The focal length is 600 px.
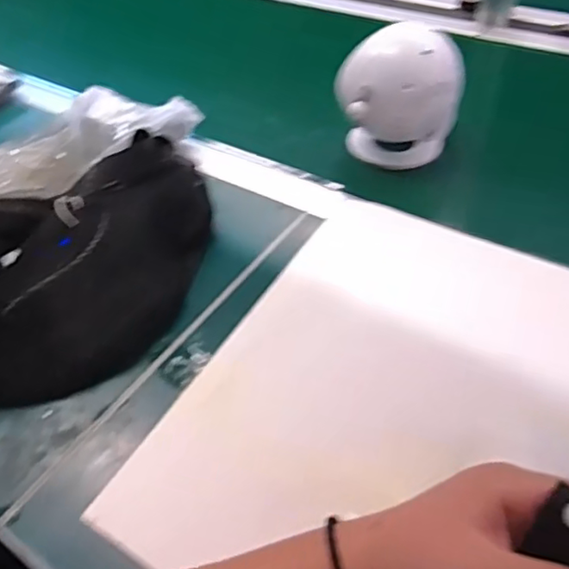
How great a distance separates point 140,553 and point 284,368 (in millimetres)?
151

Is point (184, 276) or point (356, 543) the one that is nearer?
point (356, 543)

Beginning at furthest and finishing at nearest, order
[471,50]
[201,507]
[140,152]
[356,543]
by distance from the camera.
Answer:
[471,50] > [140,152] > [201,507] > [356,543]

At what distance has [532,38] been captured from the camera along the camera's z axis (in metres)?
0.826

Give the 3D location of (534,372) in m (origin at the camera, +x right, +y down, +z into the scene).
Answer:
(0.172, 0.059, 0.434)

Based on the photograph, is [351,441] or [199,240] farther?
[199,240]

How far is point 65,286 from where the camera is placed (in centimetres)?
45.4

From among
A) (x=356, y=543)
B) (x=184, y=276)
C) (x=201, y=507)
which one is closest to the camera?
(x=356, y=543)

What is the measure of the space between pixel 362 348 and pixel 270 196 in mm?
198

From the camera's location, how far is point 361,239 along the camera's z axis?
55.2 centimetres

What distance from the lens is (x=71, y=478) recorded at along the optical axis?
15.52 inches

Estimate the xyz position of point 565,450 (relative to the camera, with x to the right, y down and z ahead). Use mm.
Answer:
(165, 96, 377)

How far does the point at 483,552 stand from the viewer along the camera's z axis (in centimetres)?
26.5

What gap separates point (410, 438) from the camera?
40.3 cm

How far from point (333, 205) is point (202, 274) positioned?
0.150 meters

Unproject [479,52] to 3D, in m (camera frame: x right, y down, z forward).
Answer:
(0.311, -0.370, 0.943)

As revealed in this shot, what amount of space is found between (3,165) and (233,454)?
370 millimetres

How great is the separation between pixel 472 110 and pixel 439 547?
0.843m

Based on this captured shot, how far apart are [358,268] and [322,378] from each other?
122 millimetres

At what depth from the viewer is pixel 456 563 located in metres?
0.268

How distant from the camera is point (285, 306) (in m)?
0.490

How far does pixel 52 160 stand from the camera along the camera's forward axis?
60.0 cm

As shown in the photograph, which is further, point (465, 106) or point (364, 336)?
point (465, 106)
